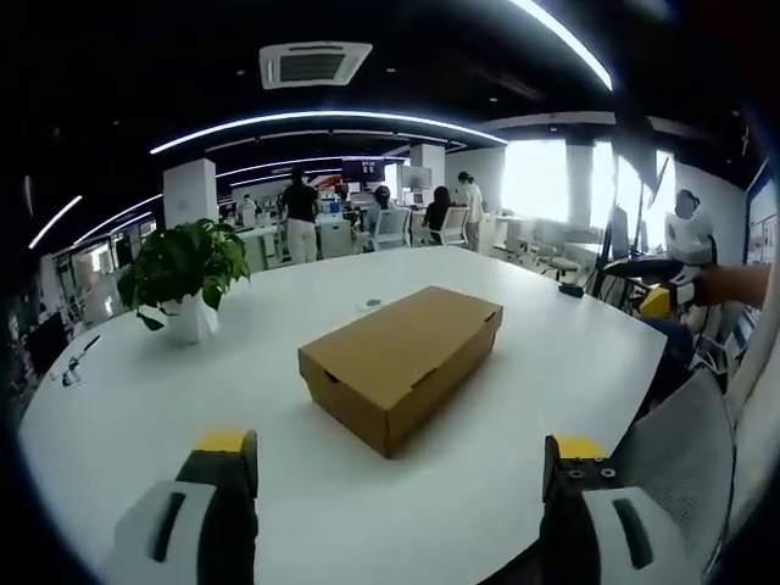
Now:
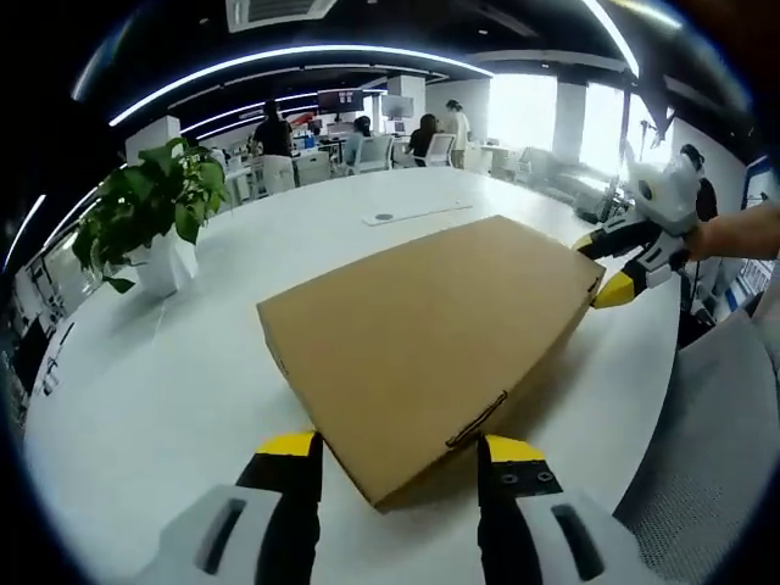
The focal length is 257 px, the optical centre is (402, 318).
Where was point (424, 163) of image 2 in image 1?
[439, 237]
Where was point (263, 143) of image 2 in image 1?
[289, 206]
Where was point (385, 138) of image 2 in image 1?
[403, 210]
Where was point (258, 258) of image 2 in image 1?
[267, 328]
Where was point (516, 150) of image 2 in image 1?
[529, 219]
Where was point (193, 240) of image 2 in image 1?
[215, 306]
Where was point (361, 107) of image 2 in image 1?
[382, 177]
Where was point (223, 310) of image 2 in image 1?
[235, 365]
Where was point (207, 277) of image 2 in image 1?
[225, 335]
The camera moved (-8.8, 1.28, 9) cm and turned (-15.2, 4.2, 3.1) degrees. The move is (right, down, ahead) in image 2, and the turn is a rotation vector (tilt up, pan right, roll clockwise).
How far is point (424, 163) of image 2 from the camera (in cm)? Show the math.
In image 1: (439, 237)
Lens distortion: too large to triangulate
Depth by eye ≈ 261.6 cm
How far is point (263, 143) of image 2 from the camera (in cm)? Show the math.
In image 1: (289, 206)
Lens distortion: too large to triangulate
Depth by eye ≈ 179.5 cm
